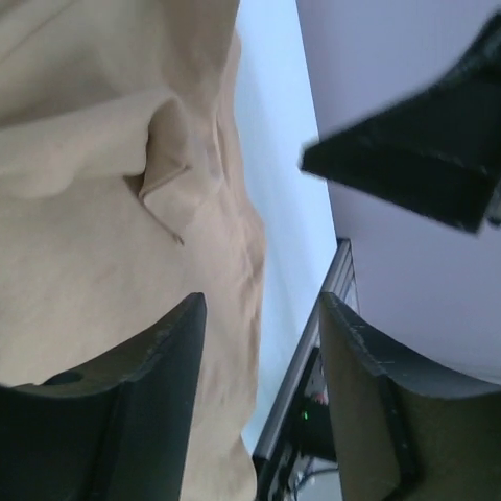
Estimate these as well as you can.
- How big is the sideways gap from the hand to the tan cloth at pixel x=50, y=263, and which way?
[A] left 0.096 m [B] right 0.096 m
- [A]
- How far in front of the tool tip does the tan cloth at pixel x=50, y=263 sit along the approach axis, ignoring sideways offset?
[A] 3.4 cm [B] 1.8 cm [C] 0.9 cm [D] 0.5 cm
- [A]
